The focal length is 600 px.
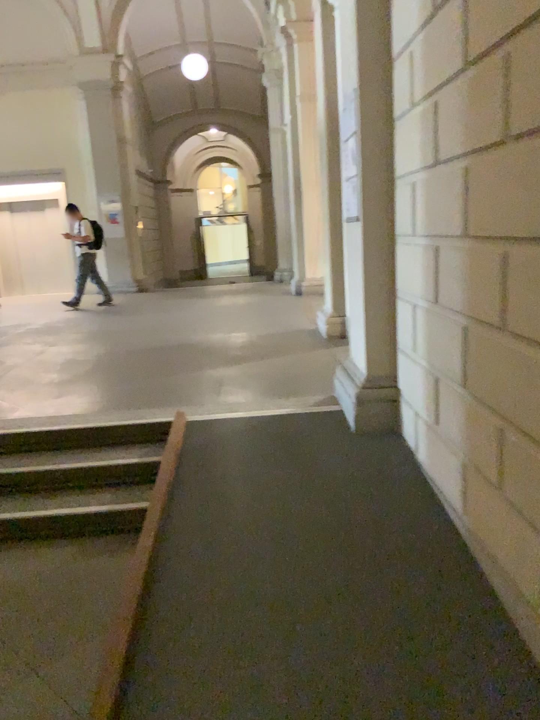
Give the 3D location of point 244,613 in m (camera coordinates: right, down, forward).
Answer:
(-0.08, 0.90, 2.07)

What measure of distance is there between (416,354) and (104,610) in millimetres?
1807

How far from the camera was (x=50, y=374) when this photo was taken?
4914 millimetres

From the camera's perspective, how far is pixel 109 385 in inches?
179

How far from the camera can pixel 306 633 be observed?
1965 millimetres

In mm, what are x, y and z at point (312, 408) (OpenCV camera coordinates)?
(277, 356, 3830)

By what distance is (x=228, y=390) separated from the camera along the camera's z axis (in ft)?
14.1

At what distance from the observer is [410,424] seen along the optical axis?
3125mm

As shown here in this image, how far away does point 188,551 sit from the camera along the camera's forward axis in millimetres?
2422

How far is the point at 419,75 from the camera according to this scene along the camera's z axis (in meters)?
2.54

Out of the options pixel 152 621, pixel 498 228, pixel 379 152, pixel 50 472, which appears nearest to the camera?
pixel 498 228

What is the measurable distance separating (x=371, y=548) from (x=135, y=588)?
0.91 m

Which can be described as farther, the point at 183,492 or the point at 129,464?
the point at 129,464

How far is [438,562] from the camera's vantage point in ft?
7.39

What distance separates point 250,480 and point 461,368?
1.22m

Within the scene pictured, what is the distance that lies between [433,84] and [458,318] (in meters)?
0.93

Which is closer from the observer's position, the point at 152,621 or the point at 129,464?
the point at 152,621

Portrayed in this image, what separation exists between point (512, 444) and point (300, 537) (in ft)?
3.30

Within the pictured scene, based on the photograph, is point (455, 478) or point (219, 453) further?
point (219, 453)

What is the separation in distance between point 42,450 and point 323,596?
87.3 inches

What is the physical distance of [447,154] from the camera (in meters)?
2.26

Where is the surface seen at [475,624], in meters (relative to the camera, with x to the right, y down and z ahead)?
(0.67, 0.89, 1.95)

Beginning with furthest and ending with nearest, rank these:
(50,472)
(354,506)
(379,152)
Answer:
(50,472) → (379,152) → (354,506)
